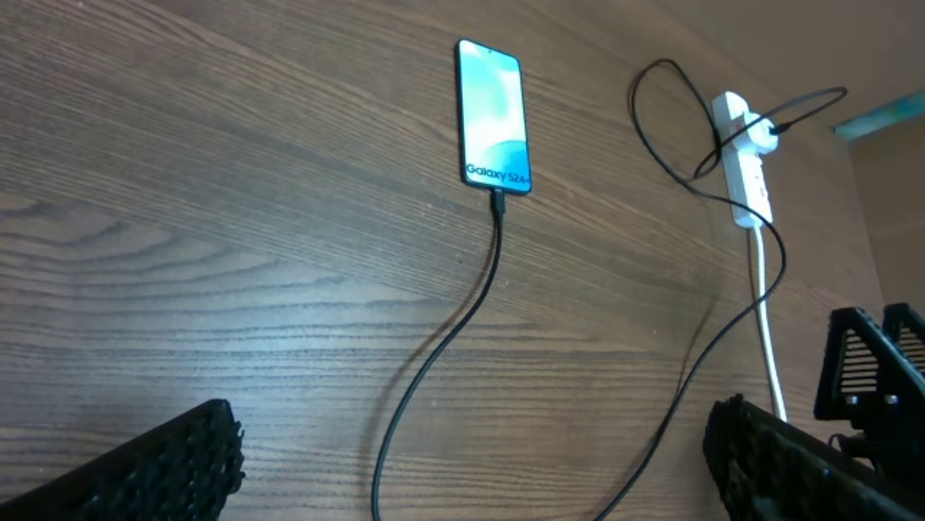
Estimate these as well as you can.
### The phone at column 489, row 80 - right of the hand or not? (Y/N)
Y.

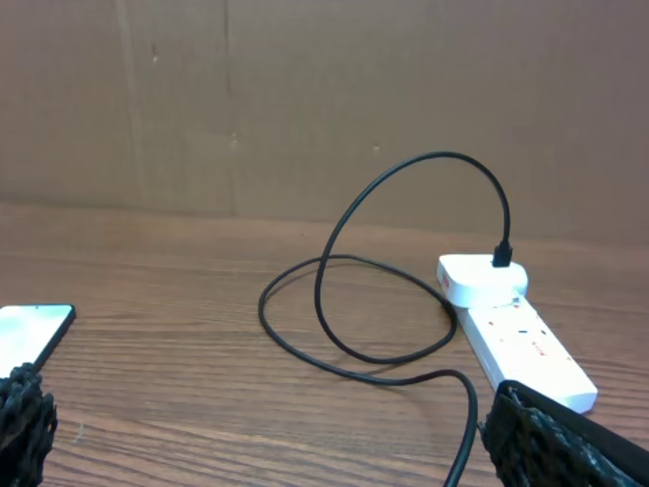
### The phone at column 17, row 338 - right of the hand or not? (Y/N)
N.

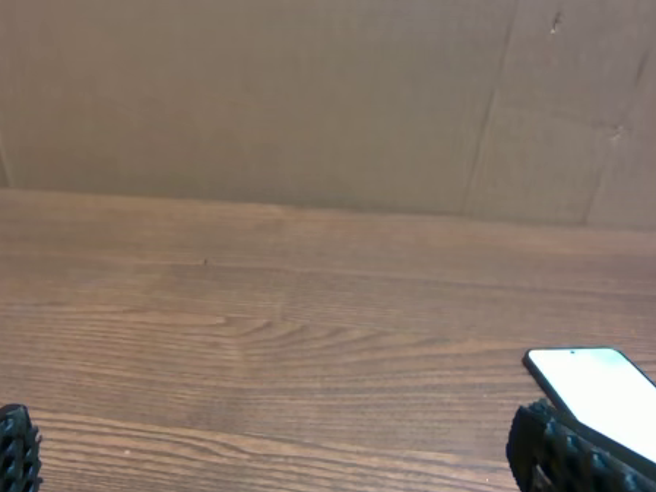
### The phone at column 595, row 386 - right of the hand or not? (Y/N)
Y.

